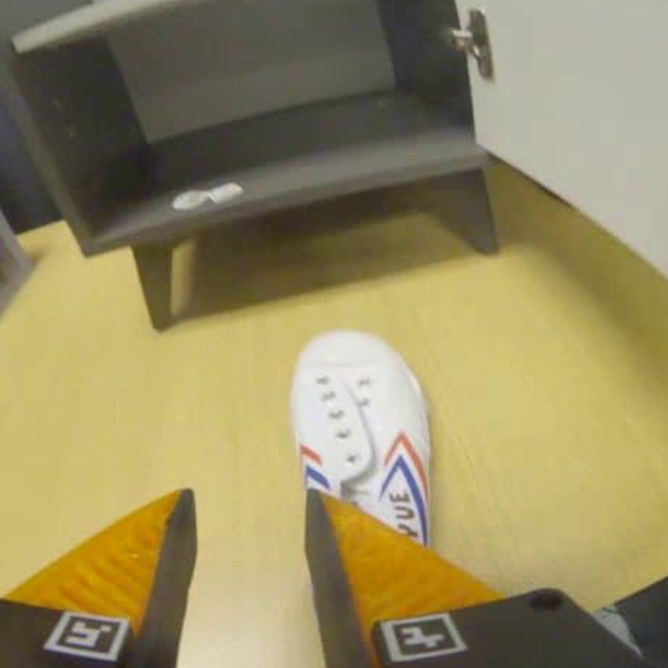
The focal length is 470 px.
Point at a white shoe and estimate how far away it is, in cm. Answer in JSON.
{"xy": [360, 428], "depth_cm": 24.7}
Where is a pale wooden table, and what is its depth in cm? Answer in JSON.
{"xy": [22, 454], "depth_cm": 37.3}
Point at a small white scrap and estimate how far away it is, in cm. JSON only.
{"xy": [207, 197], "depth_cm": 39.0}
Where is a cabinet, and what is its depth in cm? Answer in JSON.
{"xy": [226, 34], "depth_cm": 50.3}
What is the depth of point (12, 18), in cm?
26.1
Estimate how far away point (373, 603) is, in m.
0.080
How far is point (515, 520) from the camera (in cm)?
22.9
